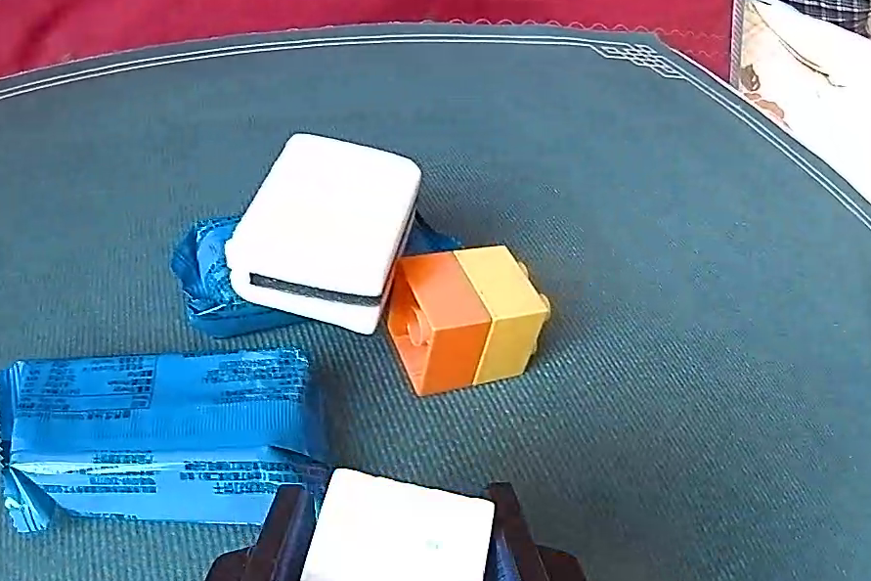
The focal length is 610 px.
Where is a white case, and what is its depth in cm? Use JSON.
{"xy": [327, 219], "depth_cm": 16.8}
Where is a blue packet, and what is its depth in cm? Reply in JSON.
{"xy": [121, 435], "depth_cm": 14.1}
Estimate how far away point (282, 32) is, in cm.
39.8
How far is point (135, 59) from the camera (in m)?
0.355
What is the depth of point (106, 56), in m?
0.358
